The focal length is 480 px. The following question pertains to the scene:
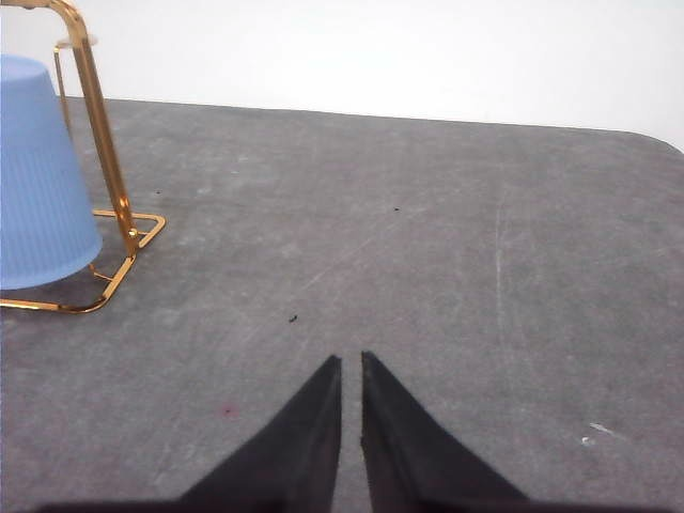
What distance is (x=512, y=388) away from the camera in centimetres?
27.3

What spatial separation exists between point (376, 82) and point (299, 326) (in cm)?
46.2

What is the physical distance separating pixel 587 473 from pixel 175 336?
0.770ft

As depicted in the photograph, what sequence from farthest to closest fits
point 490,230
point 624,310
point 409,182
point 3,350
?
1. point 409,182
2. point 490,230
3. point 624,310
4. point 3,350

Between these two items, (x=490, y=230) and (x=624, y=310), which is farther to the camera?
(x=490, y=230)

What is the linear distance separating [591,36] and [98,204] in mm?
609

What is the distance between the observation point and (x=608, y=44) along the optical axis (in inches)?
24.45

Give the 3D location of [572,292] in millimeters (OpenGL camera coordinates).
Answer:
(161, -27, -354)

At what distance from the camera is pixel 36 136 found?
0.25 meters

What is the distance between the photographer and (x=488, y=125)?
679 millimetres

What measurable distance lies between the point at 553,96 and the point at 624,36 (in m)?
0.11

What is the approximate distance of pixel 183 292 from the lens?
0.33 meters

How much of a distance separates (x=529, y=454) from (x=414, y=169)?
35.2 centimetres

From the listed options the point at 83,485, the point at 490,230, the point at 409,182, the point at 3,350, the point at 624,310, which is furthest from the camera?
the point at 409,182

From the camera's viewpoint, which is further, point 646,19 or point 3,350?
point 646,19

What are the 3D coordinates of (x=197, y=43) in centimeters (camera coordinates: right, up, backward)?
(-20.7, 28.5, -65.4)

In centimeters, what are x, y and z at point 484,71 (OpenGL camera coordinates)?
(17.9, 24.6, -65.0)

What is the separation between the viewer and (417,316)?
1.055 feet

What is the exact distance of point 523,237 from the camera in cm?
41.6

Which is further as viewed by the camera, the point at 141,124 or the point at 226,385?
the point at 141,124

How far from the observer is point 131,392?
258 millimetres

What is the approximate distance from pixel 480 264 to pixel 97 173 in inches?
14.89

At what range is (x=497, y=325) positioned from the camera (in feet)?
1.04
